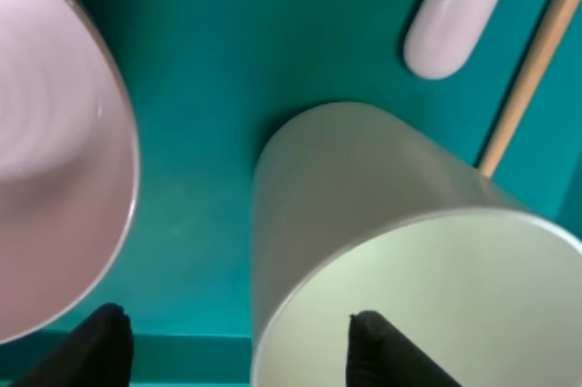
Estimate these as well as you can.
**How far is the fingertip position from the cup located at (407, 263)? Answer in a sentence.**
I'd put it at 9.7 centimetres.

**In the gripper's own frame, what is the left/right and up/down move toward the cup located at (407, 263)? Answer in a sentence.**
The gripper should go 5.5 centimetres right and 4.0 centimetres down.

